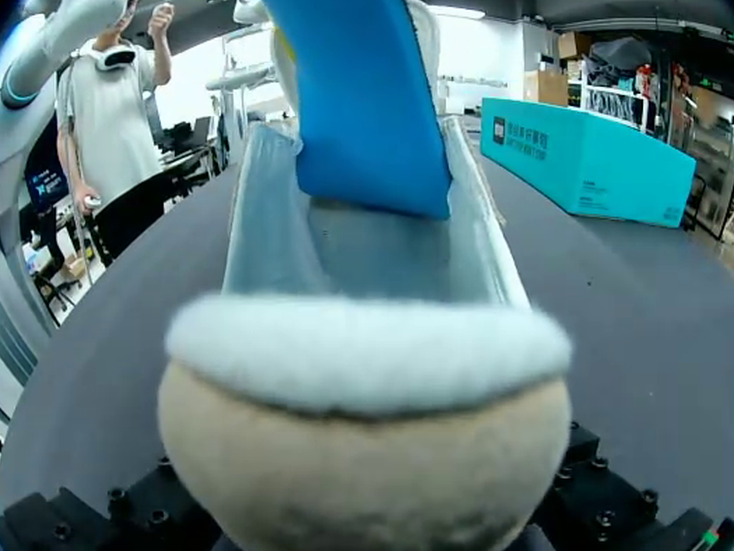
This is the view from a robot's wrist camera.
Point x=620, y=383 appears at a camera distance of 117 millimeters.
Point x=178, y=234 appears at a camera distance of 364 millimeters.
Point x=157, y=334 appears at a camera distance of 190 millimeters.
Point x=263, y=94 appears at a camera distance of 3434 millimeters.
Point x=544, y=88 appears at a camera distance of 1829 millimeters.
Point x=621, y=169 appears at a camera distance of 263 millimeters.
